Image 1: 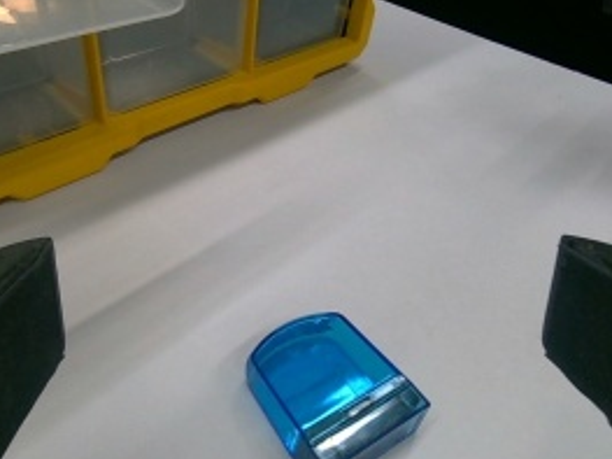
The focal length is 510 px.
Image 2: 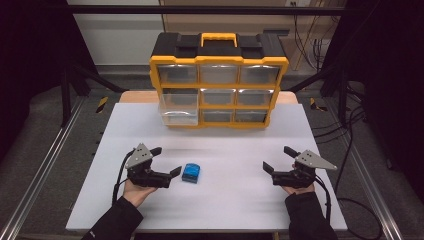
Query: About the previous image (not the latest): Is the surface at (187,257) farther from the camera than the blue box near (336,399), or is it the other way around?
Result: the surface at (187,257)
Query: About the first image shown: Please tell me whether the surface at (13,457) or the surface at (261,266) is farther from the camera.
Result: the surface at (261,266)
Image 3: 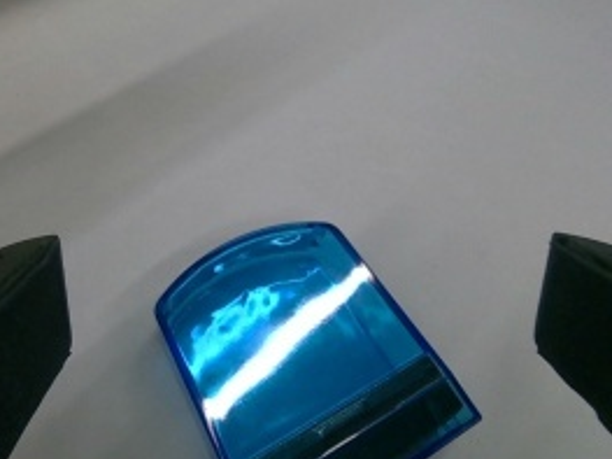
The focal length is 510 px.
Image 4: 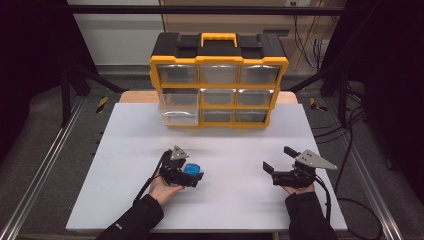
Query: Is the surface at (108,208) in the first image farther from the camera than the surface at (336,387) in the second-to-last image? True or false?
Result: true
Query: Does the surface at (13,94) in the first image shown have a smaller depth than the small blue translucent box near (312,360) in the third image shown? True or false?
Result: false
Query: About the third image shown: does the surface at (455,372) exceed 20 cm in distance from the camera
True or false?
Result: false
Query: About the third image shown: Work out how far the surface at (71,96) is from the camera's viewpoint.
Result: 14.9 cm
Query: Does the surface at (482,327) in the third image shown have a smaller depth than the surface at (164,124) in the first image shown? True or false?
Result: true
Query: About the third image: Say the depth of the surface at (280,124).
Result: 15.8 cm
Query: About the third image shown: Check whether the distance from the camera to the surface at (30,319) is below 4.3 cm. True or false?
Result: false
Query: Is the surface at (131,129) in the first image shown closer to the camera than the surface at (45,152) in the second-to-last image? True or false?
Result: false
